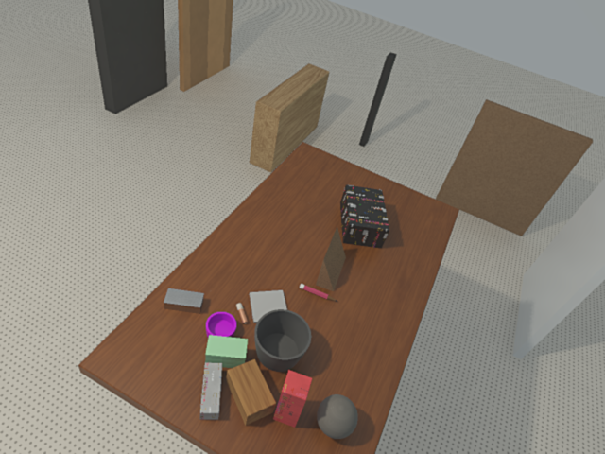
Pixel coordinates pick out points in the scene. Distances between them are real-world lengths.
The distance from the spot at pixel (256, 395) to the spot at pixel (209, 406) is 3 inches.
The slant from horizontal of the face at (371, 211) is 0 deg.
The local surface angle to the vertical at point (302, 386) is 90 deg.
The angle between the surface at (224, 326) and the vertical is 89 deg.
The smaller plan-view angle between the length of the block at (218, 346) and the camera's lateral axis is 1 deg.
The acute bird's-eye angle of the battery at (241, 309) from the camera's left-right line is 68 deg.
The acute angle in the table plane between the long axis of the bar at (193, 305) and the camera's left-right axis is 3 deg.
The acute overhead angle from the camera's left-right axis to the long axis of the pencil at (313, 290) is 21 deg.
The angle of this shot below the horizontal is 44 deg.
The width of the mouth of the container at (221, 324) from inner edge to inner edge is 2 inches.
